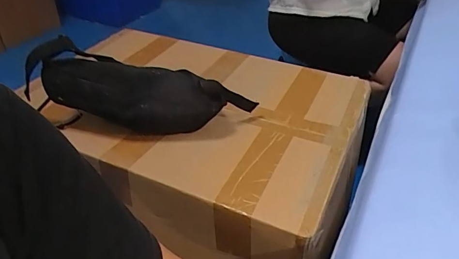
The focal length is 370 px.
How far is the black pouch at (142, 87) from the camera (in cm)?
60.1
